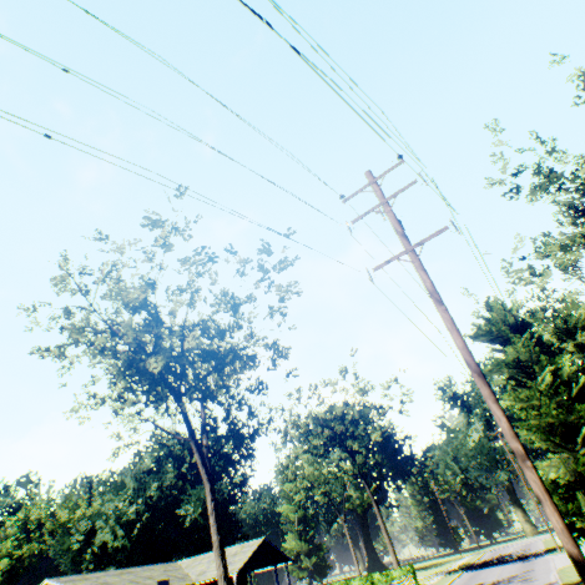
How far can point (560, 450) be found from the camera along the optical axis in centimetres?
2444

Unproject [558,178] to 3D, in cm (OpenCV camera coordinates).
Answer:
(1470, -645, 2271)

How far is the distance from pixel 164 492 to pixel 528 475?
198 feet

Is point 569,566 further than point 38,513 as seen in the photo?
No

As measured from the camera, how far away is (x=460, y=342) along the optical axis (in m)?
8.63

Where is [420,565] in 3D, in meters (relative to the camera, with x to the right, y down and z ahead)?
(24.08, 51.61, 84.51)

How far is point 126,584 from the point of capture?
110 feet

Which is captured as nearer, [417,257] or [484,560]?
[417,257]

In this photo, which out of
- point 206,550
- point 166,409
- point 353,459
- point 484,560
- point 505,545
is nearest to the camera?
point 166,409

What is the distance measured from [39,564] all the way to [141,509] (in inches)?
2009

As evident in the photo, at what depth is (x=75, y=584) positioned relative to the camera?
31.6 metres

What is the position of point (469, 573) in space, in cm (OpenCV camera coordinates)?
(1833, 2910, 4682)

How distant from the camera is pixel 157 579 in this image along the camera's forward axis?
3640 centimetres

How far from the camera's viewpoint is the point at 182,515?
5899 cm

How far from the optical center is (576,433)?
26.0m

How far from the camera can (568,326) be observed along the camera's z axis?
2040 inches

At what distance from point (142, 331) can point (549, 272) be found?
27422mm

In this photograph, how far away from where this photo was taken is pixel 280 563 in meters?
43.8

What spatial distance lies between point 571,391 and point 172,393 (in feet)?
82.4

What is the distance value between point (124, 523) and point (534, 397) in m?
49.0

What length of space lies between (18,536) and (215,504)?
8428 cm

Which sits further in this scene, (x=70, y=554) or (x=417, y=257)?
(x=70, y=554)

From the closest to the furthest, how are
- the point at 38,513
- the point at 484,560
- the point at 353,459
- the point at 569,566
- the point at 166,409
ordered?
the point at 166,409
the point at 569,566
the point at 353,459
the point at 484,560
the point at 38,513
